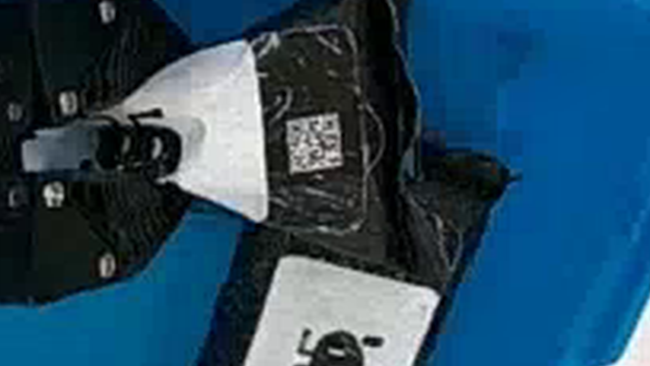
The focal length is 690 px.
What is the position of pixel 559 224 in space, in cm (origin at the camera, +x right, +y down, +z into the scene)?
(7.9, 1.4, 22.5)

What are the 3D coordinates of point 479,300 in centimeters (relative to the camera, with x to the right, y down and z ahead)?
(5.6, 4.3, 24.7)

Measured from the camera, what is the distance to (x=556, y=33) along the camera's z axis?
0.719ft

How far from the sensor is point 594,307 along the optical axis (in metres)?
0.211

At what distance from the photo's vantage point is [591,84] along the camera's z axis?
0.726 feet

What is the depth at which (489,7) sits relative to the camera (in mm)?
214

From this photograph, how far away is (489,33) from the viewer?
23.6 cm

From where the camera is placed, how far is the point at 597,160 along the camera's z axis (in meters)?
0.216

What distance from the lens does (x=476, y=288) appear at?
0.821 ft

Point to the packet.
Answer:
[323, 116]

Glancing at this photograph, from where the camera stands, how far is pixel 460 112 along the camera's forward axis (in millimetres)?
249

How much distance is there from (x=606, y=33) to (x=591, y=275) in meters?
0.077

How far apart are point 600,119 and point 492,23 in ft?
0.159

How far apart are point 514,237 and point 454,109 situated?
5.1 centimetres
